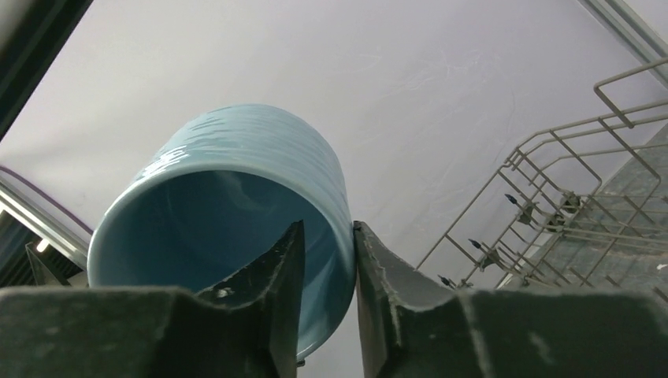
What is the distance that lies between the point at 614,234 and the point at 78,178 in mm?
965

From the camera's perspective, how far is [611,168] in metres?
0.591

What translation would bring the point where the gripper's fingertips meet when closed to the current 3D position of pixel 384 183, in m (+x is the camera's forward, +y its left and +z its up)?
(0.526, -0.105, 0.031)

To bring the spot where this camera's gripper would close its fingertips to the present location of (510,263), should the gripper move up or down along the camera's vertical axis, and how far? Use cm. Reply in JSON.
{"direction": "down", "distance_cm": 11.2}

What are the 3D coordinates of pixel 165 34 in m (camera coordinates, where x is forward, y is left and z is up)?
(0.642, 0.318, 0.297)

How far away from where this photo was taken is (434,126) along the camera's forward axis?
655 millimetres

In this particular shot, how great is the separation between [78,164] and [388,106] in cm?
63.8

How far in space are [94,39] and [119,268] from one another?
0.702 meters

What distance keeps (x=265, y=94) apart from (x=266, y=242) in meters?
0.514

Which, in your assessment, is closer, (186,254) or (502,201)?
(186,254)

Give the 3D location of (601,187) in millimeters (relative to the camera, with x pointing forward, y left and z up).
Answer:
(585, -466, 4)

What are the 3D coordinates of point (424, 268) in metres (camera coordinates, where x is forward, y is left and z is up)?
(0.698, -0.189, -0.160)

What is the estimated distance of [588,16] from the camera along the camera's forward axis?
613 millimetres

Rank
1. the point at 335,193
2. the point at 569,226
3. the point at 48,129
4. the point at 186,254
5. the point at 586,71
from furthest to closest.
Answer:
the point at 48,129 → the point at 586,71 → the point at 569,226 → the point at 186,254 → the point at 335,193

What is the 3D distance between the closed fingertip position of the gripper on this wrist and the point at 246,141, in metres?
0.051

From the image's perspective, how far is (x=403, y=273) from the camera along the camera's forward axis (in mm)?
88

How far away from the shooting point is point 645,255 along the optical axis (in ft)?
1.449

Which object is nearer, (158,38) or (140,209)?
(140,209)

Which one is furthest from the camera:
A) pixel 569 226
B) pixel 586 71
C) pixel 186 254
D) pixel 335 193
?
pixel 586 71

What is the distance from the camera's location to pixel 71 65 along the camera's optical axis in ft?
2.153

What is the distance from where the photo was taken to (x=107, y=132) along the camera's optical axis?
2.219ft

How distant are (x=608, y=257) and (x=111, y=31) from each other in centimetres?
92.2

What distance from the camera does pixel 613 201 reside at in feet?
1.786

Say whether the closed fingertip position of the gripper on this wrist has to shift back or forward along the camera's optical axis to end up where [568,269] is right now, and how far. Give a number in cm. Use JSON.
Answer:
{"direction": "forward", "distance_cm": 37.4}

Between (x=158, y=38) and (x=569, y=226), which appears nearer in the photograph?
(x=569, y=226)

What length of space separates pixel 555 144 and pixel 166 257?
2.309 feet

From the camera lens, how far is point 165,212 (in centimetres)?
17.1
